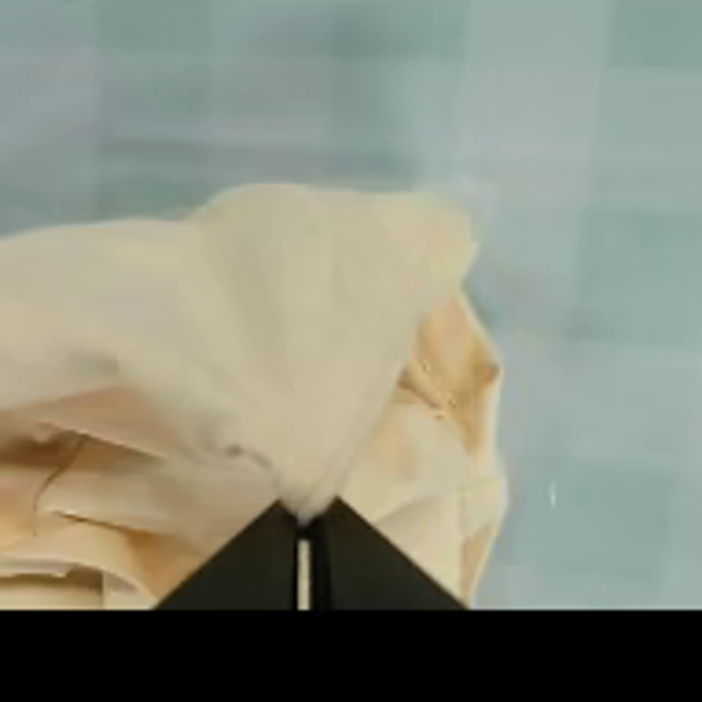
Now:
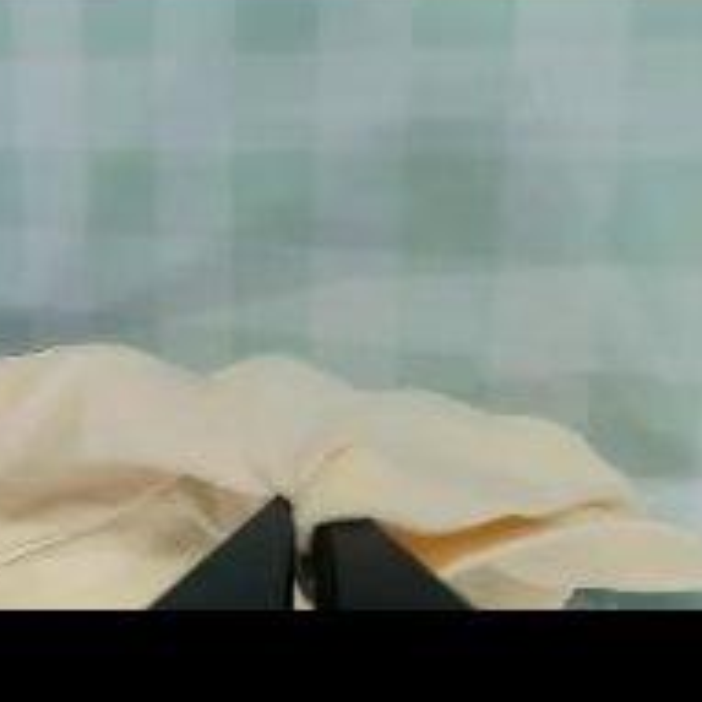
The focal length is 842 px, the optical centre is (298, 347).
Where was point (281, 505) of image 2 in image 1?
on the gripper
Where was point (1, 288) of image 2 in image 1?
out of view
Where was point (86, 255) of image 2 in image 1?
out of view
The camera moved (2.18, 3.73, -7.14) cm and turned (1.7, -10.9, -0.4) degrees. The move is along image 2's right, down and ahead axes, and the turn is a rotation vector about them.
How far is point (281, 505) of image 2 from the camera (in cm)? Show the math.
Same point in image 1: it moves with the camera, so can't triangulate
Depth by eye ≈ 18.2 cm
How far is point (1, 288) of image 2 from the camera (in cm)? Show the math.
Same point in image 1: out of view, so can't triangulate
Depth by eye ≈ 45.0 cm
